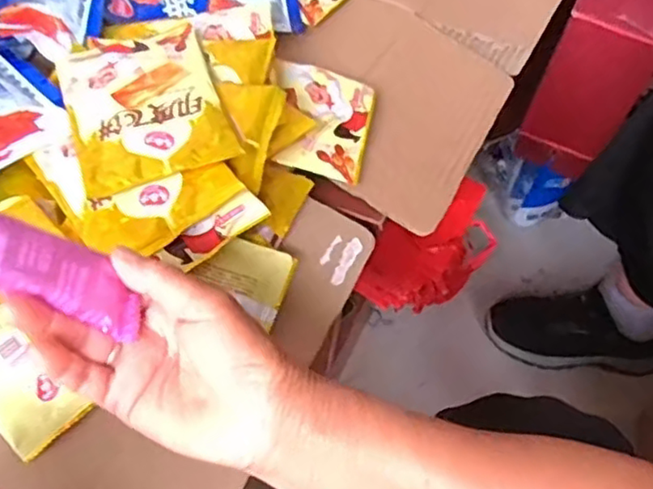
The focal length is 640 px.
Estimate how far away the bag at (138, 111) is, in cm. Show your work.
Opposite edges: (72, 128), (214, 84)
True size ≈ 10.4 cm
Apparent size = √((214 - 72)² + (128 - 84)²) = 149 px
Depth = focal length × true size / apparent size = 640 × 10.4 / 149 = 44.7 cm
